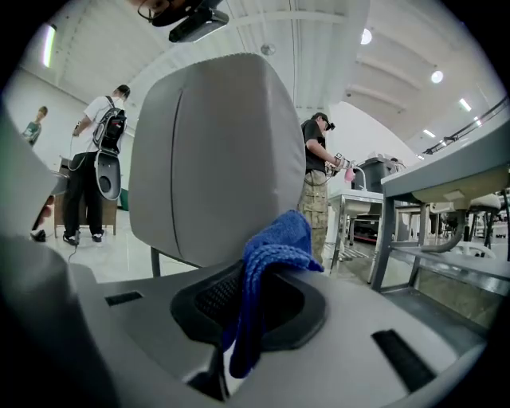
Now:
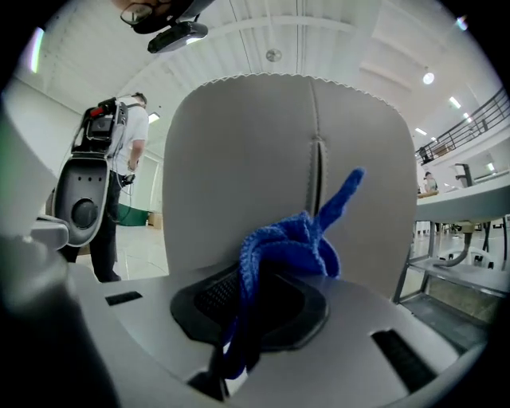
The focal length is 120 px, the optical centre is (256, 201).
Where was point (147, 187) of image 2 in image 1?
hidden
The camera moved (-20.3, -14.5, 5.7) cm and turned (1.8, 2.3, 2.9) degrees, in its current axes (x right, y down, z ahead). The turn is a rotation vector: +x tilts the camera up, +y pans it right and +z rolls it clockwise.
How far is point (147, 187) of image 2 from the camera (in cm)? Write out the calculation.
Match in image 1: hidden, so can't triangulate
Depth ≈ 378.5 cm
